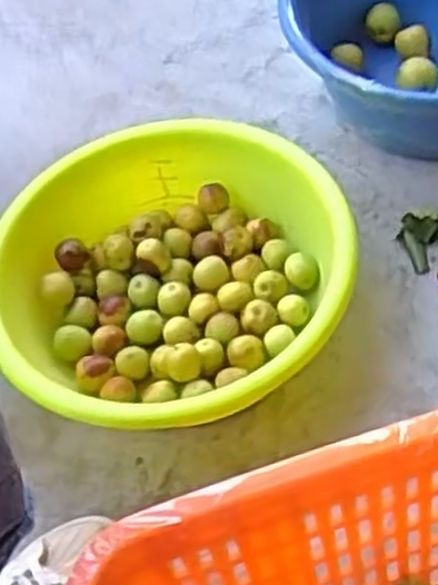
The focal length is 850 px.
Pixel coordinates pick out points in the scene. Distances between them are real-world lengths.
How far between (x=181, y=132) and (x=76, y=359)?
0.25 m

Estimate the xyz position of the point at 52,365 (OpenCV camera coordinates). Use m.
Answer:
(-0.158, 0.071, 0.841)

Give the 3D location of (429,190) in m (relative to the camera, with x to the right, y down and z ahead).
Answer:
(0.227, -0.110, 0.909)

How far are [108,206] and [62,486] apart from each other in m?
0.30

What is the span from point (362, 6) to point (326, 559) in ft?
2.46

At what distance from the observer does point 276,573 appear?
0.54 m

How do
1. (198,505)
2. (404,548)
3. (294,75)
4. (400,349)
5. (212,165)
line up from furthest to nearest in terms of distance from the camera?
(294,75)
(212,165)
(400,349)
(404,548)
(198,505)

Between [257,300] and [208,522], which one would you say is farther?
[257,300]

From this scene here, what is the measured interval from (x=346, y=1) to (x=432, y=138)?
0.25m

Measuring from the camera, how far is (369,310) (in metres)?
0.84

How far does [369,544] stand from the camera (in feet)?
1.78

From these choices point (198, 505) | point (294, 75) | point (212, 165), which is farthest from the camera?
point (294, 75)

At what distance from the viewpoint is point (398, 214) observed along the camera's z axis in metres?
0.91

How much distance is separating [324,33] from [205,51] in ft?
0.50

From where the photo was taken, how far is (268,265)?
2.848 ft

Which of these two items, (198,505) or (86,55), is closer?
(198,505)

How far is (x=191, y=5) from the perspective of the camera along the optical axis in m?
1.18

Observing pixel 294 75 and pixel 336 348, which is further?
pixel 294 75

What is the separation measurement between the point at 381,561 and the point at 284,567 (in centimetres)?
7.4

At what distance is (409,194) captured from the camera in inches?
35.95

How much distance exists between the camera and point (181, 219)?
3.004 ft

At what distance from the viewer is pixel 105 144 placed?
0.90 m

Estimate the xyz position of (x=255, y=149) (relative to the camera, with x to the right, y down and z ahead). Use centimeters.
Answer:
(3.8, -14.2, 86.4)
